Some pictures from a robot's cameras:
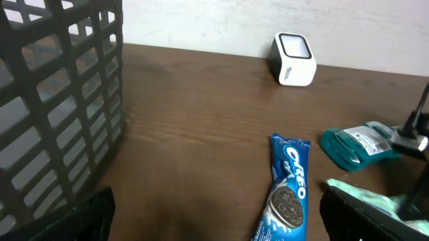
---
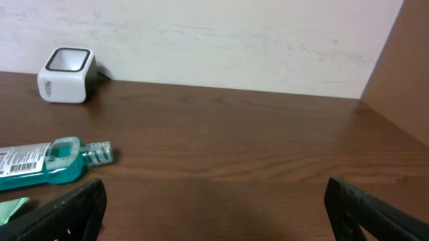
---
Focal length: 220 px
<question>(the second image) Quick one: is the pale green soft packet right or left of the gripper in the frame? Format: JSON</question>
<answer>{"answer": "left"}</answer>
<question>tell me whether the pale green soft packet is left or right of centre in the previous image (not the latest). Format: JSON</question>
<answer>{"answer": "right"}</answer>
